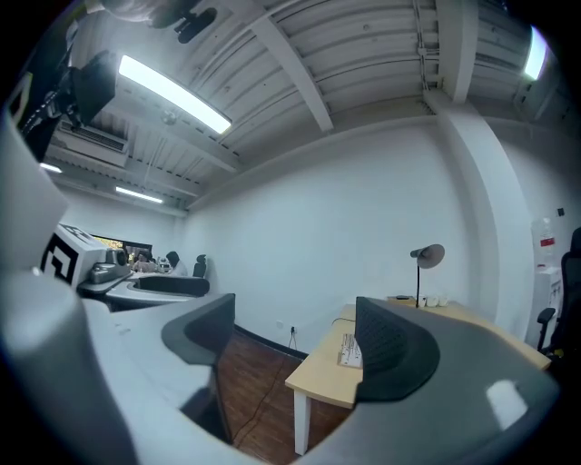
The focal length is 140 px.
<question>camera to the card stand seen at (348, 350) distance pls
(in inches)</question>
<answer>Estimated at 17.8 in.</answer>
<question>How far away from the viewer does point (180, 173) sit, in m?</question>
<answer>Maybe 2.982 m.</answer>
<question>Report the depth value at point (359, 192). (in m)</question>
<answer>Maybe 1.264 m.</answer>
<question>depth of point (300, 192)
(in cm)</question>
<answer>About 166.6 cm from the camera.</answer>
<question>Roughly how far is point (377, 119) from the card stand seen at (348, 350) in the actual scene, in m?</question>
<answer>2.007 m or so.</answer>
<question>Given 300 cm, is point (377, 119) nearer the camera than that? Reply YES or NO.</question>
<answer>YES</answer>
